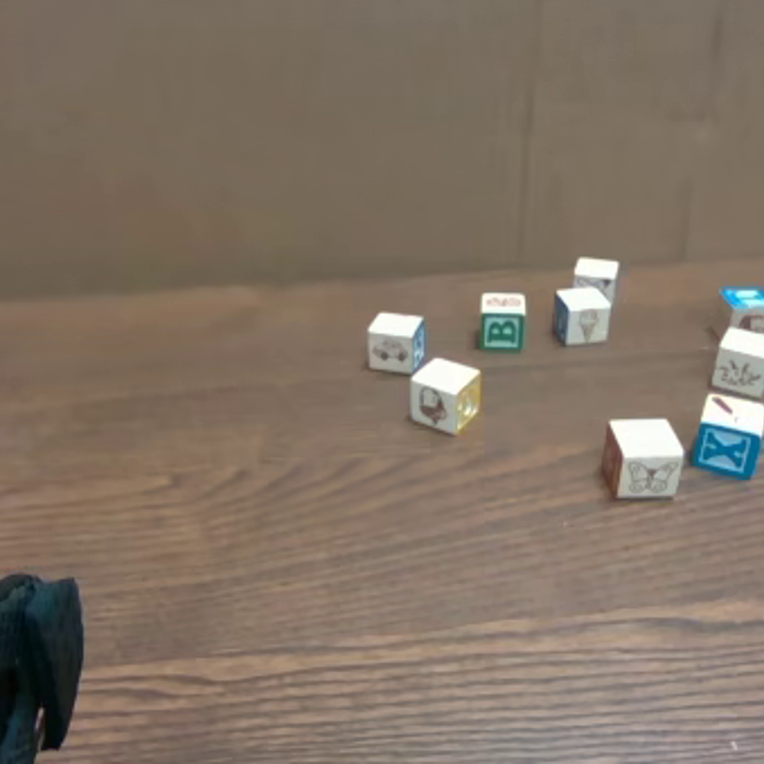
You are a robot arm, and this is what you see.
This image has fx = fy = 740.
**If we want the gripper farther from the green-faced cube @ (x=505, y=305), do we nudge it right or left?
a. left
b. right**
a.

**Is 26 cm forward too far, in the sense that the gripper's fingertips would go past the green-faced cube @ (x=505, y=305)?
a. Yes
b. No**
b.

